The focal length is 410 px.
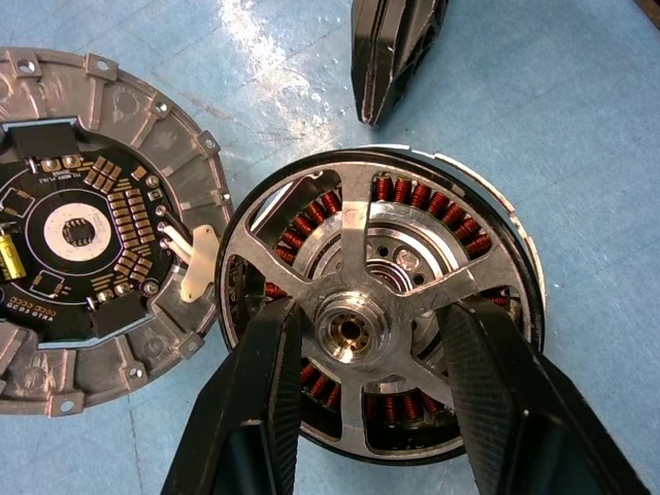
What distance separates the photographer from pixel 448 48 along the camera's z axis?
0.164 metres

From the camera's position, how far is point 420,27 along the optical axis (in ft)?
0.464

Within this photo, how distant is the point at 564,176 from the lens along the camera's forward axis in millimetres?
150

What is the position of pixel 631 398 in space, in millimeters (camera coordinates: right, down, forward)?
(104, 51, 138)

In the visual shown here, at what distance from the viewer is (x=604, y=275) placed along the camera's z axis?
14.4 cm

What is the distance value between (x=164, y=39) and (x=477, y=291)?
0.620 feet

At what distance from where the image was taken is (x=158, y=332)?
124 millimetres

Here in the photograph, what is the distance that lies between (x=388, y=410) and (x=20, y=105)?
12.9 centimetres

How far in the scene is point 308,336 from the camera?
0.358 feet

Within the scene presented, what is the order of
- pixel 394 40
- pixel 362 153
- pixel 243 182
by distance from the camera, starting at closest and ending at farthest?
pixel 362 153 → pixel 394 40 → pixel 243 182

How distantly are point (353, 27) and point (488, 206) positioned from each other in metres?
0.096

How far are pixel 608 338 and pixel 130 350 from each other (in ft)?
0.520

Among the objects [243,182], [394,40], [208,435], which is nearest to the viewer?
[208,435]

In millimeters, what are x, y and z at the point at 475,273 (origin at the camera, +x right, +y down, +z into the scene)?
(34, 5, 95)

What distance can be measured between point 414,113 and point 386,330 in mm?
102

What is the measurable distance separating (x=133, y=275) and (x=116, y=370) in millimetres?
28

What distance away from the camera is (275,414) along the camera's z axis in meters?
0.068

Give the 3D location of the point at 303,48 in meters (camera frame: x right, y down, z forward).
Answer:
(-0.012, -0.090, 0.179)

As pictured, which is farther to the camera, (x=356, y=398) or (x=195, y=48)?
(x=195, y=48)

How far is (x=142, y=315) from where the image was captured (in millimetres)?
123

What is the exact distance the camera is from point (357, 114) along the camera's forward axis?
160mm

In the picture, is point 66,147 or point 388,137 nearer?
point 66,147

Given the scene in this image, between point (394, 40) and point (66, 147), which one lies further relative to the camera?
point (394, 40)
